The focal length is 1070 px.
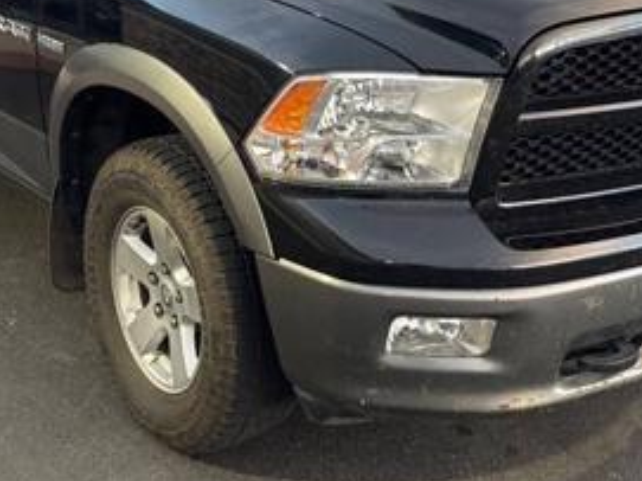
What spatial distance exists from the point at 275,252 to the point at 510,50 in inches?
25.0

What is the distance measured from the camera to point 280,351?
2.36 m

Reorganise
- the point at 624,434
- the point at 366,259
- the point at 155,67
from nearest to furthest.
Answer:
the point at 366,259 < the point at 155,67 < the point at 624,434

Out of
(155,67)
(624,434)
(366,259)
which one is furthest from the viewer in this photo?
(624,434)

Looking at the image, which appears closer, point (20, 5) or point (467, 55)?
point (467, 55)

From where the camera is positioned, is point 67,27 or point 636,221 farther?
point 67,27

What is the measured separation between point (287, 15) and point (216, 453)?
3.91ft

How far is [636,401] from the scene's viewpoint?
316 centimetres

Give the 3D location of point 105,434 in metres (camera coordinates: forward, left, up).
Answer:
(2.98, 0.58, -0.52)

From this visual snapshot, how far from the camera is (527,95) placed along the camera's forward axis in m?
2.15

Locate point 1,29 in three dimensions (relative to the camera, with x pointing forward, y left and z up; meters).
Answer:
(3.25, 0.98, 0.65)

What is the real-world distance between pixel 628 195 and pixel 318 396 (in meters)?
0.80

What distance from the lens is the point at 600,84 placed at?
89.6 inches

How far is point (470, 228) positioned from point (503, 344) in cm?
24

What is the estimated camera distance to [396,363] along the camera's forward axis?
2.21m

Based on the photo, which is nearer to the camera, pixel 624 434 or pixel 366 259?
pixel 366 259

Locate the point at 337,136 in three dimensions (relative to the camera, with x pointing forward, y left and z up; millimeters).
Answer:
(2162, -34, 212)

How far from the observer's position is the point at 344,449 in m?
2.93

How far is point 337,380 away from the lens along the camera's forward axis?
2270mm

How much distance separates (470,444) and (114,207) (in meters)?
1.14

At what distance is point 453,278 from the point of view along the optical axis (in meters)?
2.10

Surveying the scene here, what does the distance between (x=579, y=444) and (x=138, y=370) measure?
1.19 m

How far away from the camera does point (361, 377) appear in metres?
2.24
